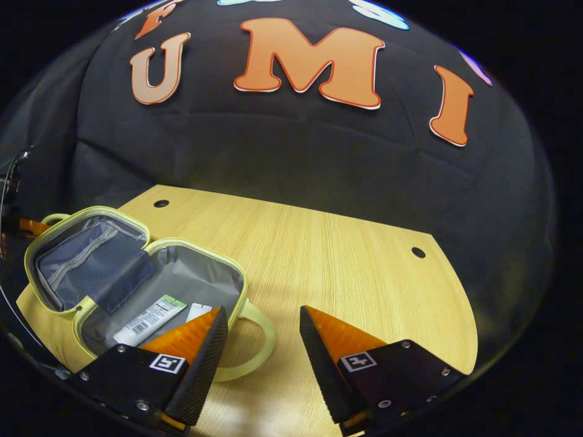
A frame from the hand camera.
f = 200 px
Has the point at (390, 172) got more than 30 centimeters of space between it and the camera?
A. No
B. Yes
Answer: B
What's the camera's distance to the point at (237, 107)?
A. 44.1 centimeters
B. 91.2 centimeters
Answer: A
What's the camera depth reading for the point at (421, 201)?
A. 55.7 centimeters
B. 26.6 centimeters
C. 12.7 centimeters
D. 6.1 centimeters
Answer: A
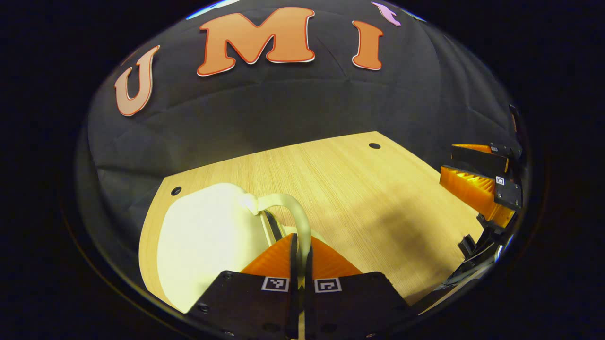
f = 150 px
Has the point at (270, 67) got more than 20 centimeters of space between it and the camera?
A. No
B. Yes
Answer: B
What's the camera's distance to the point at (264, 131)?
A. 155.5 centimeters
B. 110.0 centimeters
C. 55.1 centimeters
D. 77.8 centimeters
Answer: C
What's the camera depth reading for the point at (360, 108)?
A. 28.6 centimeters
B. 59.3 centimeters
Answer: B
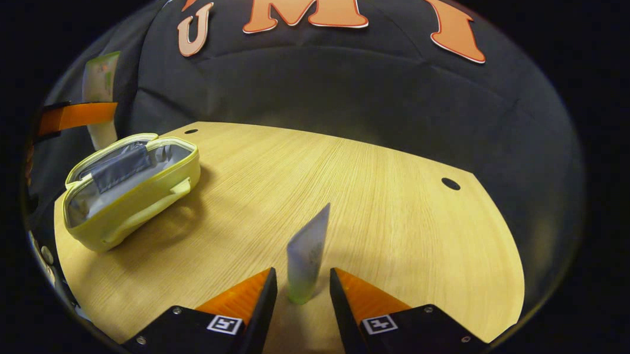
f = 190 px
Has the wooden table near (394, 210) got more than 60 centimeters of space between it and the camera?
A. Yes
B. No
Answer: B
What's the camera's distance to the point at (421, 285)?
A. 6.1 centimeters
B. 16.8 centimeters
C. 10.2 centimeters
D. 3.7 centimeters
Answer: B
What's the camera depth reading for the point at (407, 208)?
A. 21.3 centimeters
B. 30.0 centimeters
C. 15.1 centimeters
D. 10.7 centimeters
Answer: B
